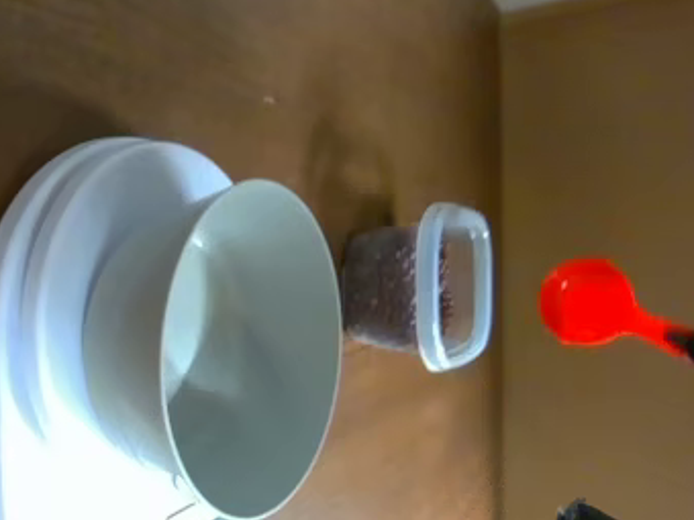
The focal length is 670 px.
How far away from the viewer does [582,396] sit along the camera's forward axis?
0.96 meters

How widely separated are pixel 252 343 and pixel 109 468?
81mm

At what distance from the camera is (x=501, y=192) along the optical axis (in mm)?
990

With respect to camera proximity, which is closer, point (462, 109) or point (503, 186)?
point (462, 109)

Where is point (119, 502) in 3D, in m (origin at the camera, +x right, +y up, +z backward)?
(-0.089, -0.096, -0.245)

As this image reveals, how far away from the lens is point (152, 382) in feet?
0.59

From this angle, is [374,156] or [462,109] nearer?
[374,156]

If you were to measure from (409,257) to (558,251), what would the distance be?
56.8 centimetres

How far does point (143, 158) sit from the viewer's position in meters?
0.24

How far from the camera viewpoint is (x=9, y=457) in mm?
201

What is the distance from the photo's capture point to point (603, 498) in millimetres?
948

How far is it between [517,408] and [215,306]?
2.620ft

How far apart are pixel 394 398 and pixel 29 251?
1.408 feet

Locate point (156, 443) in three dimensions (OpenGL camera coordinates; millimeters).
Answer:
(-56, -54, -186)

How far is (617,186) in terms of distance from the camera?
0.94 meters

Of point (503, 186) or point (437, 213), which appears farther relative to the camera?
point (503, 186)

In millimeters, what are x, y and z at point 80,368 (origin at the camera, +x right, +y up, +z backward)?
(-87, -35, -205)

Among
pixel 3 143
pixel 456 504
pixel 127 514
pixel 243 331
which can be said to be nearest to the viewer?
pixel 3 143

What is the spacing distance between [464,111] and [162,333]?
2.242 feet

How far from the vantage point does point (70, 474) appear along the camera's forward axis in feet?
0.73

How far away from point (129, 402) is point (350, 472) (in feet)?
1.12

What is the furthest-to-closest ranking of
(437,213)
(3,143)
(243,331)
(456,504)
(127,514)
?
(456,504)
(437,213)
(243,331)
(127,514)
(3,143)

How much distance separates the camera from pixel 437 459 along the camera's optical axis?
70.8 centimetres
